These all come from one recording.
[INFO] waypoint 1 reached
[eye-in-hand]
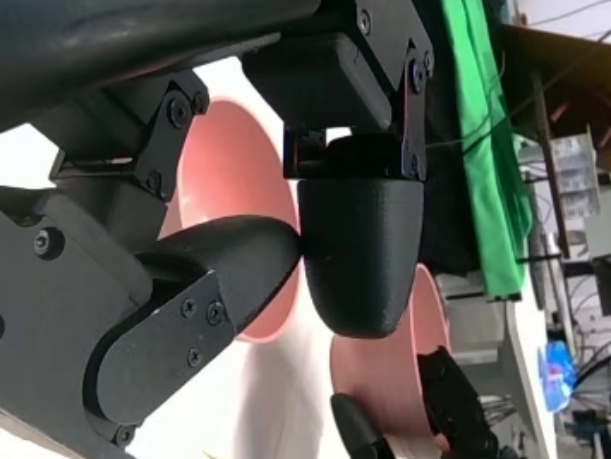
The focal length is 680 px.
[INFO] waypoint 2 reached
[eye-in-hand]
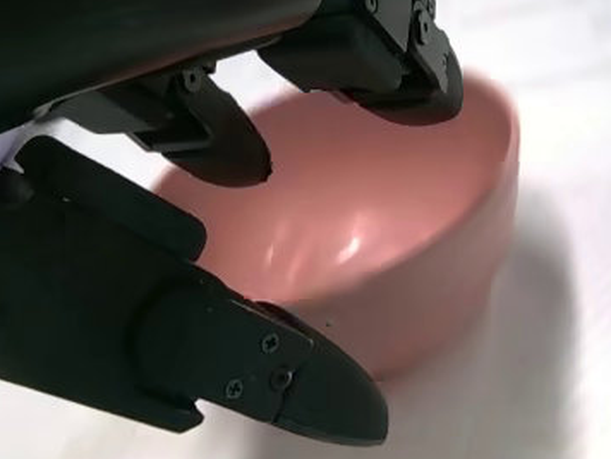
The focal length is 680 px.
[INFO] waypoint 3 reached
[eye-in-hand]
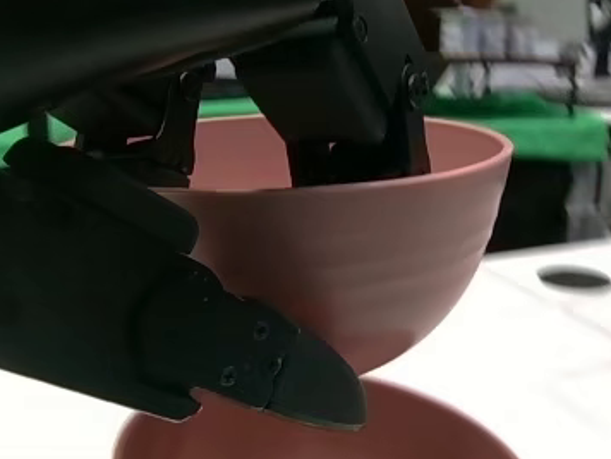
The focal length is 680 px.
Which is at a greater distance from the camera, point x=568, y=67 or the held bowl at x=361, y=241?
The more distant is point x=568, y=67.

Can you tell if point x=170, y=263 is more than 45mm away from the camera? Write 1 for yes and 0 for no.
1

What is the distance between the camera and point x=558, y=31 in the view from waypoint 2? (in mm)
Estimated at 357mm.

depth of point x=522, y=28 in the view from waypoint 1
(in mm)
It's about 1291mm away.

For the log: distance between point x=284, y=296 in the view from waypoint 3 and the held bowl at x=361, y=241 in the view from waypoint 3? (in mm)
It's about 19mm.

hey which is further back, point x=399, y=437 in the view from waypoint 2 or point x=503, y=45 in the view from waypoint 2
Point x=503, y=45 in the view from waypoint 2 is deeper.

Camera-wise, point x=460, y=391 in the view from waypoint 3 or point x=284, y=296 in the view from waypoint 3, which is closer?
The closer one is point x=284, y=296 in the view from waypoint 3.

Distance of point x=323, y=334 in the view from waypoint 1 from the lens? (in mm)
Close to 545mm.

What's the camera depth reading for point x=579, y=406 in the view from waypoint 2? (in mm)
Roughly 177mm from the viewpoint.

